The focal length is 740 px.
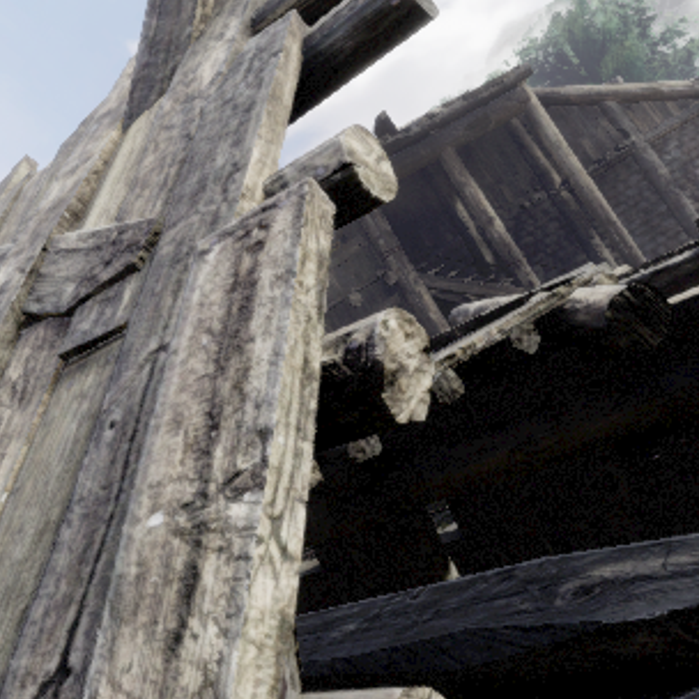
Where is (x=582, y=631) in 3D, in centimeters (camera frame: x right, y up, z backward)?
(52, -63, -168)

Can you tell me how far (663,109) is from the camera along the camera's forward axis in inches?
764

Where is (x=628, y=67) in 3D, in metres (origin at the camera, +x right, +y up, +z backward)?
(13.57, 13.84, -36.52)

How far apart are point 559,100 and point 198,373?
1969cm

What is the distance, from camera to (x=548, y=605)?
72.3 inches

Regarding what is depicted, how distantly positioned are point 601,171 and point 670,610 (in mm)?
19226

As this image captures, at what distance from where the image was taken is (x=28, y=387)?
7.77ft

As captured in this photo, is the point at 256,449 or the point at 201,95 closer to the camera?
the point at 256,449

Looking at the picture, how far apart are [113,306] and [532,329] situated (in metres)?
3.73

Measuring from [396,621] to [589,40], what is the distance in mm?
41669

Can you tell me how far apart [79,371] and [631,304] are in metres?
3.70

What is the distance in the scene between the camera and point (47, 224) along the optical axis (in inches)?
122

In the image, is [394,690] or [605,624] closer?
[394,690]

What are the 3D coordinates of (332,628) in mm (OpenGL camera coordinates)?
(-61, -894, -2376)

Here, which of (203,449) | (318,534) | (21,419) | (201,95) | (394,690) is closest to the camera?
(394,690)

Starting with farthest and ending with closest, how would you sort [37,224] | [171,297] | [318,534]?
[318,534] > [37,224] > [171,297]

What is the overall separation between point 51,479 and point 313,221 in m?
1.02

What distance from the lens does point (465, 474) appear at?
6.18 m

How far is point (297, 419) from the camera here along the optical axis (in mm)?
1322

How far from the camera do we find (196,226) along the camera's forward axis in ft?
7.06

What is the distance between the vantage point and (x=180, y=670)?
112 cm

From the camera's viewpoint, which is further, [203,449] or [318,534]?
[318,534]

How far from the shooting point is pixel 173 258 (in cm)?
213
